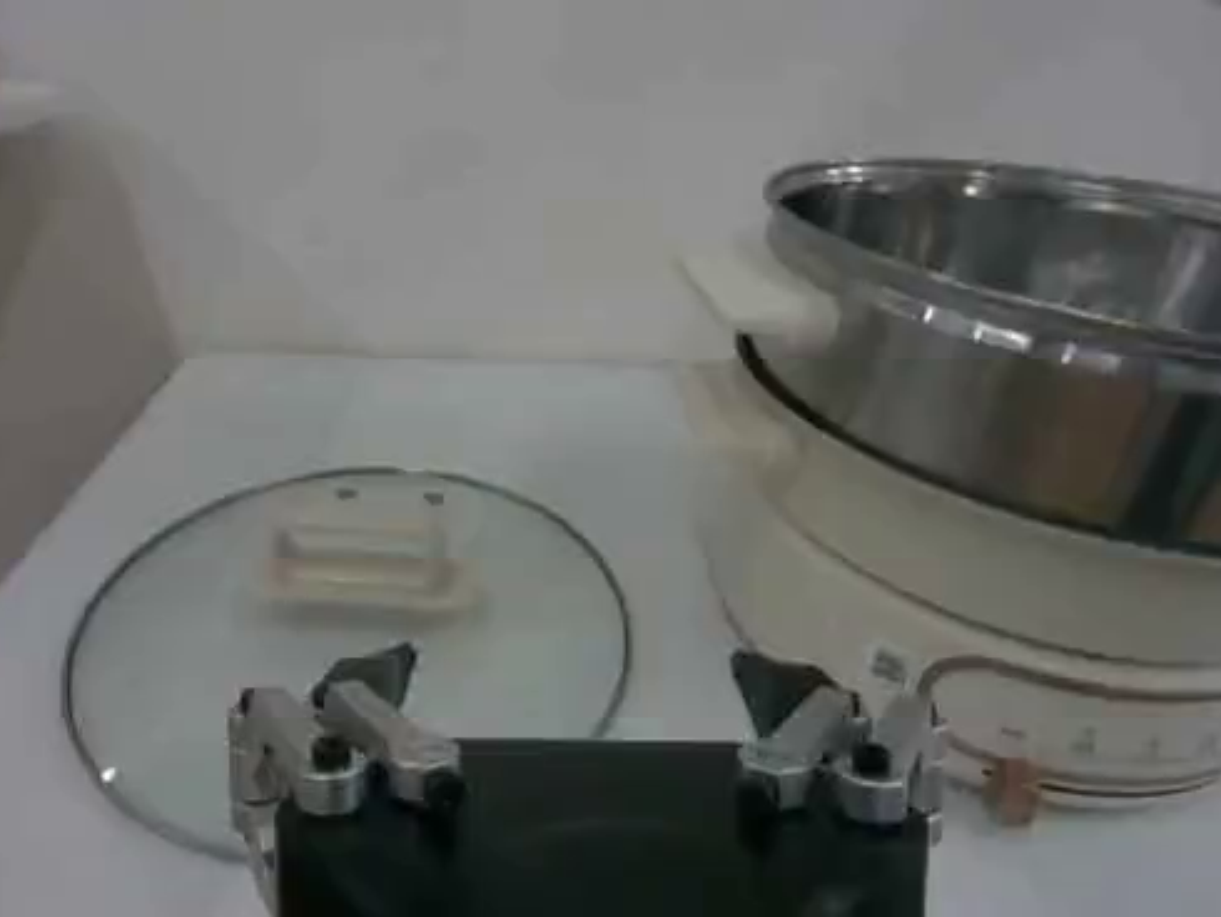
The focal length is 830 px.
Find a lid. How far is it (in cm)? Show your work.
Position in the image: (330, 564)
Endpoints: (71, 731), (598, 552)
Size in the image = √((598 − 71)² + (731 − 552)²) = 557 px
Real size ≈ 28.8 cm
Distance from the camera = focal length × real size / size in the image = 830 × 28.8 / 557 = 42.9 cm
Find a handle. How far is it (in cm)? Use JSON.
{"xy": [768, 300], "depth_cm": 32.6}
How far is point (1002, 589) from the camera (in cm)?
31.0
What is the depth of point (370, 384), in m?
0.680
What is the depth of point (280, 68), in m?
0.610
